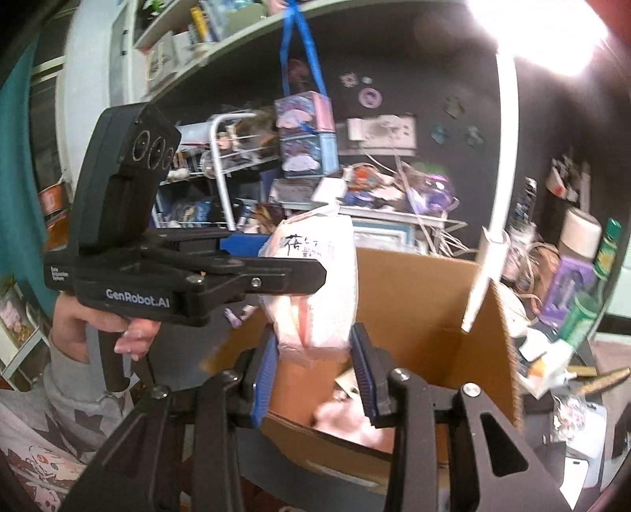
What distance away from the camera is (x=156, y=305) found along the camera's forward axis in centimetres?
8.1

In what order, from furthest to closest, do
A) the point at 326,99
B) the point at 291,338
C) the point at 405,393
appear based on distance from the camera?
the point at 326,99
the point at 291,338
the point at 405,393

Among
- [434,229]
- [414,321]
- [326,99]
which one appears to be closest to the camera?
[414,321]

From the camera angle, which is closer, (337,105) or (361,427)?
(361,427)

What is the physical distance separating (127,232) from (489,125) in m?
0.596

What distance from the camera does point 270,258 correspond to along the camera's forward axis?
12.1 centimetres

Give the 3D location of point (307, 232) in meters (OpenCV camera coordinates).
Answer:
(-0.005, -0.022, 0.155)

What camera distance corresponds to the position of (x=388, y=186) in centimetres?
46.7

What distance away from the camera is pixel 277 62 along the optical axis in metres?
0.420

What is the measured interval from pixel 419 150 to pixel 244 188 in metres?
0.527

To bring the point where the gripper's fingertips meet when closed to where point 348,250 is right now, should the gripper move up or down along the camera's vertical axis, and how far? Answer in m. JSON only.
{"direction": "up", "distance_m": 0.046}

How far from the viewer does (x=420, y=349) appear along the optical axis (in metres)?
0.234

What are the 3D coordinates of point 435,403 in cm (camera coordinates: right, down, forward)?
(4.1, 4.7, 6.6)

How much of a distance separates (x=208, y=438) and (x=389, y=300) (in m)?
0.214

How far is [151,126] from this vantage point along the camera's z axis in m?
0.092

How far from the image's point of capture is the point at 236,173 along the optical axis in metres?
0.711

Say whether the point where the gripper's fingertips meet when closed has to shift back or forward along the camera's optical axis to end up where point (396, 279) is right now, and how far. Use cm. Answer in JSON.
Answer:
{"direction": "forward", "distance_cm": 9.8}

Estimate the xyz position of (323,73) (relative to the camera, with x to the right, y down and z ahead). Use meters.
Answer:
(0.021, -0.466, 0.449)

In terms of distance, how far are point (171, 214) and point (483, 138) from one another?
862 millimetres

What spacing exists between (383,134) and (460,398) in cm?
56.3

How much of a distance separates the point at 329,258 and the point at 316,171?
35.6 centimetres

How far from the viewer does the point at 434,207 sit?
0.352m

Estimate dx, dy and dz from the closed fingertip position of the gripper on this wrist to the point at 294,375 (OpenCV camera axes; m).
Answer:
(-0.019, 0.058, 0.065)

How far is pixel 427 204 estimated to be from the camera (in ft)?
1.165

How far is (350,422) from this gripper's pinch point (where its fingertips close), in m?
0.106

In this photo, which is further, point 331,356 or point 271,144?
point 271,144

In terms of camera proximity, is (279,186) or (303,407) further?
(279,186)
